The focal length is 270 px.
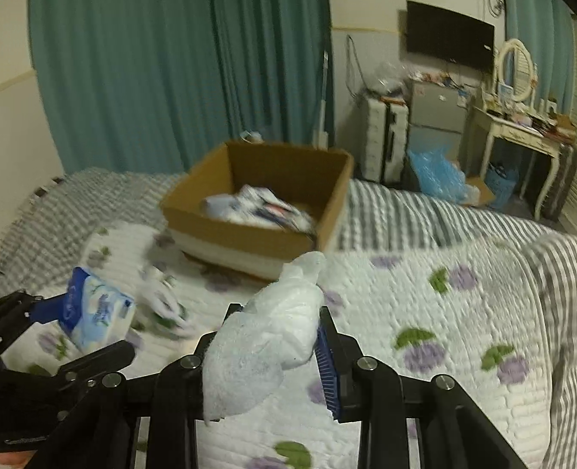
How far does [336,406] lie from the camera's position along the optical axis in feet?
0.220

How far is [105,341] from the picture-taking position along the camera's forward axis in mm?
120

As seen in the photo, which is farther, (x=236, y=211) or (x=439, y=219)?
(x=439, y=219)

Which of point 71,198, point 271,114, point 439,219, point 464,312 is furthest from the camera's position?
point 271,114

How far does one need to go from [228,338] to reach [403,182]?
6.020 ft

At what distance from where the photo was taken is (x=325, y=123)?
1.965 meters

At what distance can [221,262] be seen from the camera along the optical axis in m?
0.344

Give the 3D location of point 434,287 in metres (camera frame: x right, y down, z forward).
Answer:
(0.190, 0.067, 0.303)

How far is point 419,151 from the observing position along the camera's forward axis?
153.3 centimetres

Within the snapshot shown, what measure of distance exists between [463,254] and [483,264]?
0.036 m

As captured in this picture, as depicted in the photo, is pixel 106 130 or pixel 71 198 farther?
pixel 106 130

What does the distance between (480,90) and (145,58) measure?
7.169 ft

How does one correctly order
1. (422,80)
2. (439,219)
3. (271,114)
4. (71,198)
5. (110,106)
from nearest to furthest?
(439,219) → (71,198) → (110,106) → (422,80) → (271,114)

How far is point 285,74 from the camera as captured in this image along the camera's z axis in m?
1.782

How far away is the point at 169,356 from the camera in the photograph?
27.8 centimetres

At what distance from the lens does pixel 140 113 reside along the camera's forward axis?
1132mm

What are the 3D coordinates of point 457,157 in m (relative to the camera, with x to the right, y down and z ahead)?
(1.145, -0.526, 1.482)

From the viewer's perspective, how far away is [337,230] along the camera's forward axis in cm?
36.8

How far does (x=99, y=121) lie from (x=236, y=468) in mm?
1298

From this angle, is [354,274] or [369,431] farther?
[354,274]

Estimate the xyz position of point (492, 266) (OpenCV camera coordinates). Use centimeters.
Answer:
(27.9, 4.0, 28.1)

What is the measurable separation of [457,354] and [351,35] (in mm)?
2023

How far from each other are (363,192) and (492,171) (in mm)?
1654
